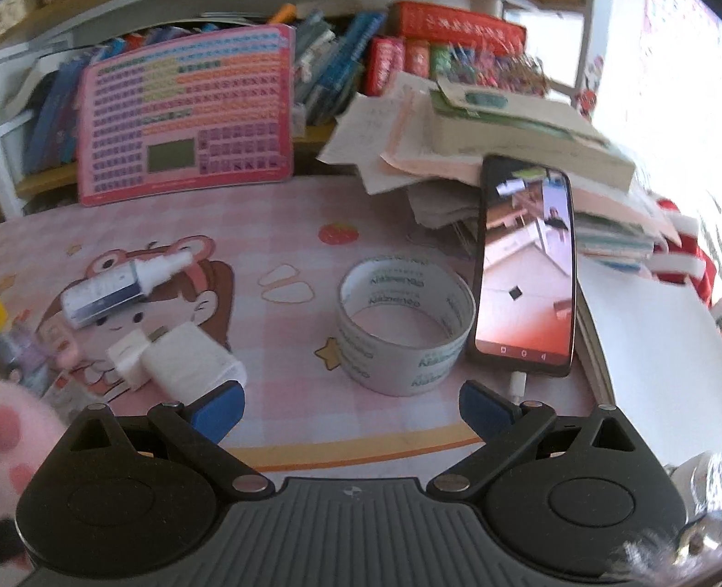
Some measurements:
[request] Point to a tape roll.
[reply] x=403, y=323
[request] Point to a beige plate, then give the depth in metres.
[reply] not found
